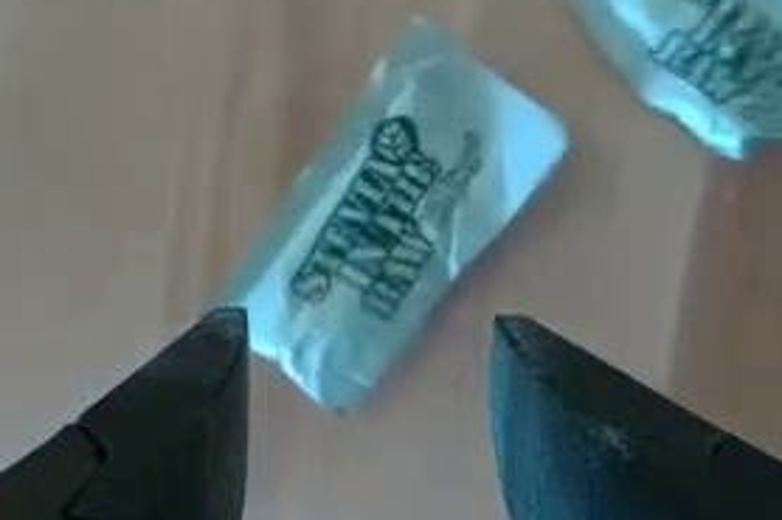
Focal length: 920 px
Suppose a toss meant for the pale green sachet at (727, 46) hit the thin packet at (414, 186) instead. Did it go wide to the left or right of the target, as seen by the camera?
Answer:
left
In a pixel editor, which arrow, left or right, would you hold to drag a marker placed on the pale green sachet at (727, 46) over to the thin packet at (414, 186)?
Answer:
left
